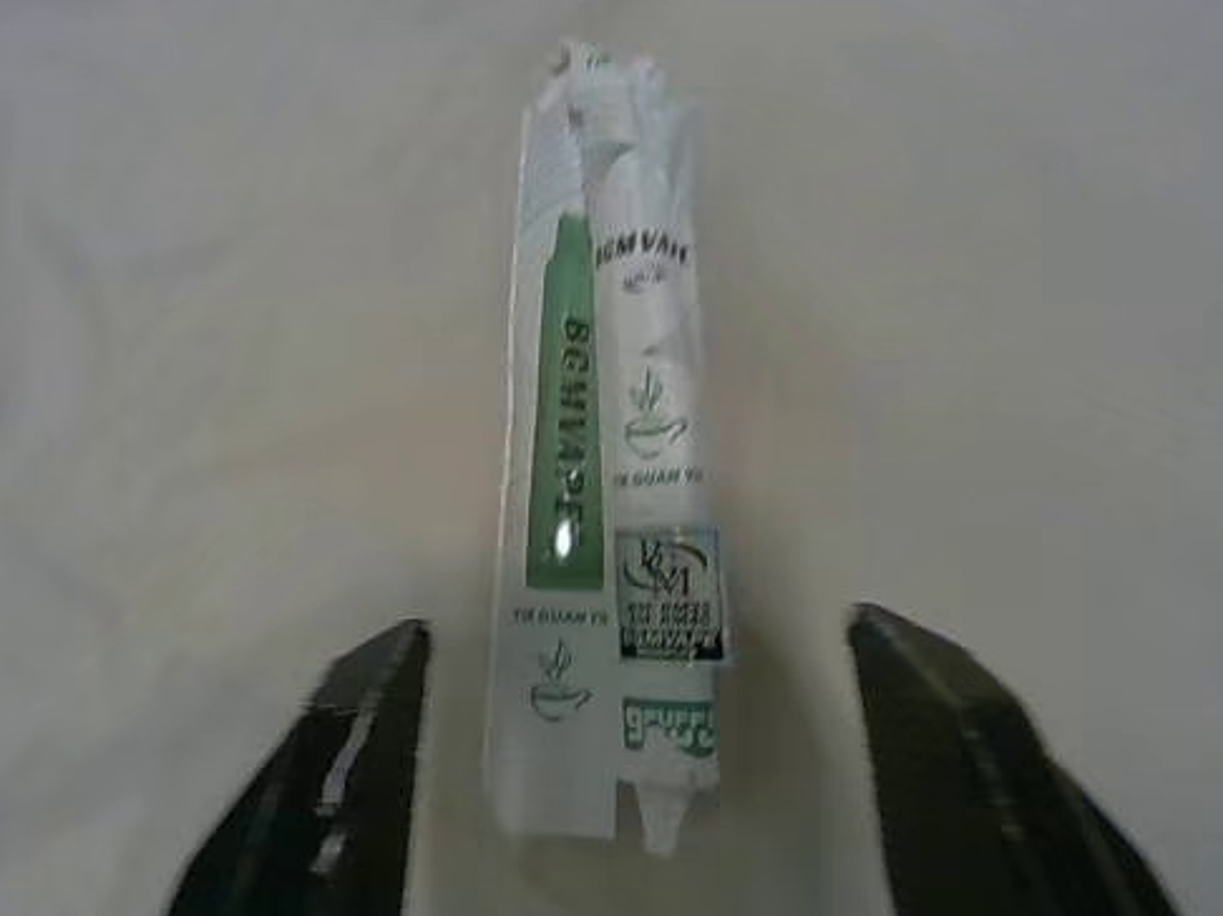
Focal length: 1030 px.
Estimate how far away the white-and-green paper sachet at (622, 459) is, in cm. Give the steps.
Real size ≈ 13.1 cm
Endpoints: (602, 836), (644, 59)
Size in the image = √((644 − 602)² + (836 − 59)²) = 778 px
Distance from the camera = focal length × real size / size in the image = 1030 × 13.1 / 778 = 17.3 cm
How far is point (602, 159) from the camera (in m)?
0.181
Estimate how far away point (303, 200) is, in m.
0.210
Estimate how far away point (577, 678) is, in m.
0.164
